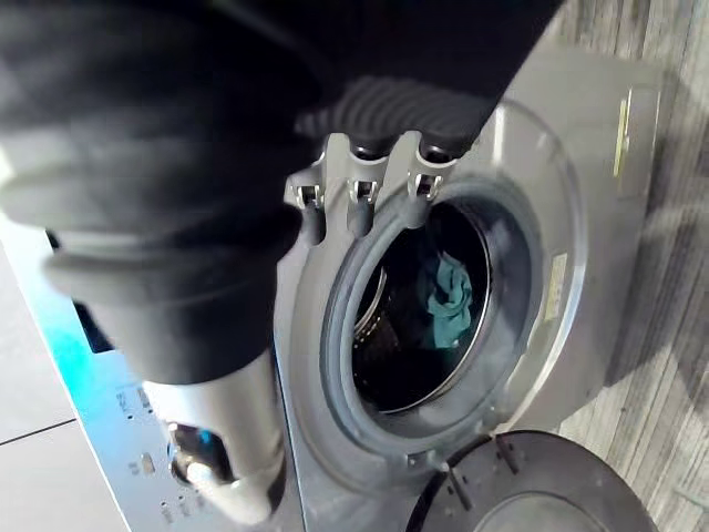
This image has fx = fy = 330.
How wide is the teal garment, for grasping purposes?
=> 7.9 centimetres
